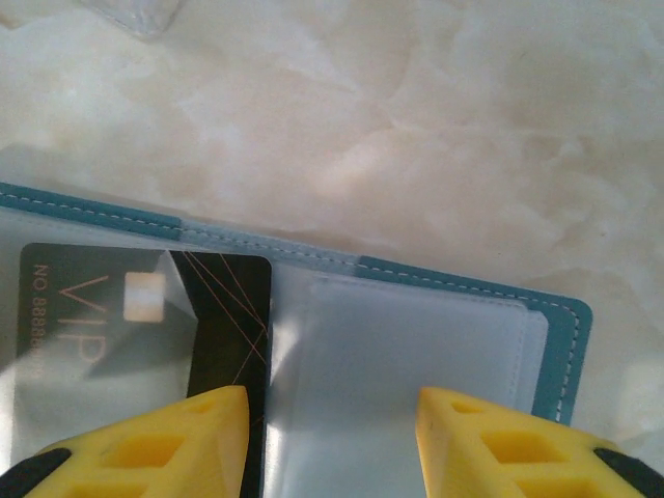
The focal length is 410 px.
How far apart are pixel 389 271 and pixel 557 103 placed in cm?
6.0

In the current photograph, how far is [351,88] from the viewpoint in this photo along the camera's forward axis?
10.0cm

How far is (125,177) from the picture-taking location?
3.92 inches

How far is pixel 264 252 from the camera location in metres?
0.098

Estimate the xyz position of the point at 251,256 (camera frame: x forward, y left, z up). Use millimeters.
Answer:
(92, 18, -1)

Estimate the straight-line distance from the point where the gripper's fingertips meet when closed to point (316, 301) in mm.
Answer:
25

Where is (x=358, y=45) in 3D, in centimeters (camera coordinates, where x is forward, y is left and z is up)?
(10.0, -0.6, 5.1)

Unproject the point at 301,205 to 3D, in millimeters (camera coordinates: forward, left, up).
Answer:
(101, 8, 12)

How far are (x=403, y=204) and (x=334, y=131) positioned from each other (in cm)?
2.5

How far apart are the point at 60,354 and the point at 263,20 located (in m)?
0.091

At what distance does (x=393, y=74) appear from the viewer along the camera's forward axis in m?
0.100

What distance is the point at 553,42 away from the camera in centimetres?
10.1

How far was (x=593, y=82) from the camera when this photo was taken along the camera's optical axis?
0.332 ft

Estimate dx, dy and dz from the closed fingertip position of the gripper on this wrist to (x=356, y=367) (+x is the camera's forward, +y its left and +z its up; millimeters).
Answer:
(2, -5, 9)

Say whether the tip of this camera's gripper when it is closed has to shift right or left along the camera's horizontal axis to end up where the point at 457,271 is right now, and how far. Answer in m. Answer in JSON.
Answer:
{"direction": "right", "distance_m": 0.031}

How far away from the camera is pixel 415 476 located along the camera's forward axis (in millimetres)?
99

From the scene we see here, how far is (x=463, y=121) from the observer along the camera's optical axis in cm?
10.1

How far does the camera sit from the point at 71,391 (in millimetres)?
91

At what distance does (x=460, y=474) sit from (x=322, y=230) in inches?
2.33

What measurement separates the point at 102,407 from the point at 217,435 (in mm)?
39

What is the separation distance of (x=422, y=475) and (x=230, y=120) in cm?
9.8
